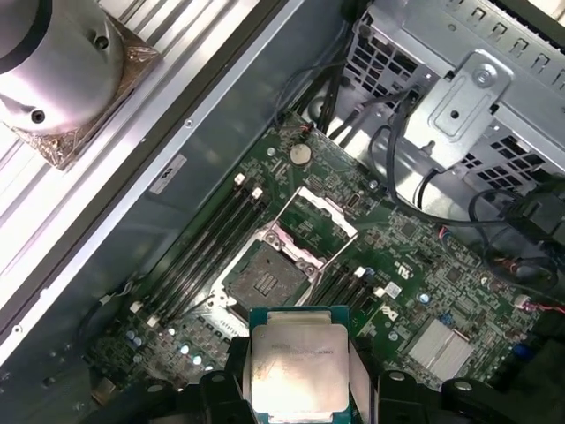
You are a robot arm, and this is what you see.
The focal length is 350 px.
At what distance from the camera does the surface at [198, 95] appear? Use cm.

About 18.5 centimetres

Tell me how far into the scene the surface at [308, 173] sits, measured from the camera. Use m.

About 0.331 metres

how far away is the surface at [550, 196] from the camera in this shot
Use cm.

About 25.0 centimetres

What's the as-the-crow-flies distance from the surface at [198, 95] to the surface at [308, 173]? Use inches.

About 6.5 inches

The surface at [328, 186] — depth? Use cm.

About 33.0 centimetres

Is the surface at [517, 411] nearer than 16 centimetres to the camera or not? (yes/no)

Yes

